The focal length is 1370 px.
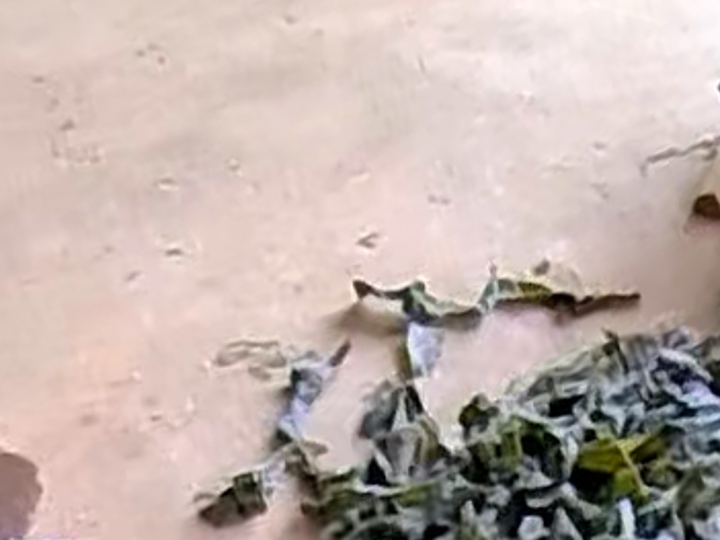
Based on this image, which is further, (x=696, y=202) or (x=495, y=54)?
(x=495, y=54)

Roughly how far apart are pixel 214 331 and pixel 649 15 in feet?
1.92

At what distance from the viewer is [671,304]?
993 millimetres

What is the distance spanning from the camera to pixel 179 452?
0.93m

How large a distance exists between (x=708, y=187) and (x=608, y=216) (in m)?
0.09

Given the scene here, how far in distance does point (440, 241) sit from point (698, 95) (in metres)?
0.39

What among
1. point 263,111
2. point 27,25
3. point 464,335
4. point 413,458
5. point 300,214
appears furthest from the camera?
point 27,25

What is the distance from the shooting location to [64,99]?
48.32 inches

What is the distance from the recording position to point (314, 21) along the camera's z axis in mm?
1338

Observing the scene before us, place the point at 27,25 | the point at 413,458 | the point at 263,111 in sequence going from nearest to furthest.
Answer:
the point at 413,458
the point at 263,111
the point at 27,25

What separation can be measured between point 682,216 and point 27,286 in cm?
51.2

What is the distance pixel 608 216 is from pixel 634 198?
0.03 metres

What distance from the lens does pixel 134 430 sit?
3.094 ft

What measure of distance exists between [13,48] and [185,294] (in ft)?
1.36

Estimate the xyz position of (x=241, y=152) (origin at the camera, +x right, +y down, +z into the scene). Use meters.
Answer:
(-0.100, -0.099, 1.170)

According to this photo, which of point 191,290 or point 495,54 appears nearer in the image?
point 191,290

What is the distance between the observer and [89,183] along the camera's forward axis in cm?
116.0

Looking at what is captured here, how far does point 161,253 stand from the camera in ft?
3.54

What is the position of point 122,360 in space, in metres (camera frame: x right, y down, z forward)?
(-0.165, 0.062, 0.979)

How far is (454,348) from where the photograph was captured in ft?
3.20

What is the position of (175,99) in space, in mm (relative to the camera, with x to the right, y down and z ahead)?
(-165, -153, 1237)

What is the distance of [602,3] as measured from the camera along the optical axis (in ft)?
4.30

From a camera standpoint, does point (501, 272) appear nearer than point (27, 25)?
Yes
